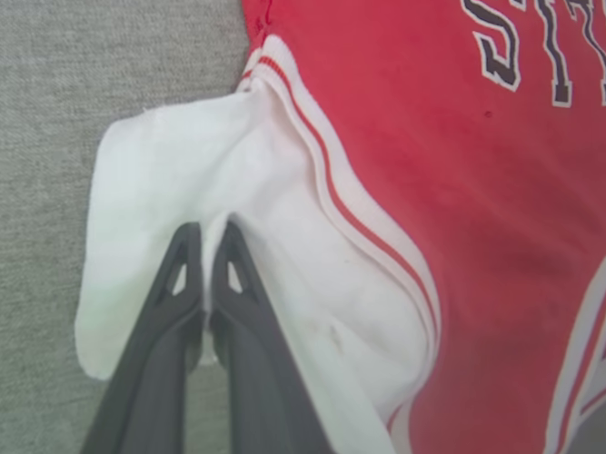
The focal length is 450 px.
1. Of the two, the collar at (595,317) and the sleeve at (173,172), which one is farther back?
It would be the collar.
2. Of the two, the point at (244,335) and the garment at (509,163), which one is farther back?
It would be the garment at (509,163).
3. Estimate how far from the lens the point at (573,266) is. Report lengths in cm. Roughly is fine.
20 cm from the camera.
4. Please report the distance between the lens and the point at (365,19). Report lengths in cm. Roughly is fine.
It's about 16 cm away.
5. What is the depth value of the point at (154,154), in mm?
Approximately 120 mm.
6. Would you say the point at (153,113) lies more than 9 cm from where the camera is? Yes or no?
Yes.
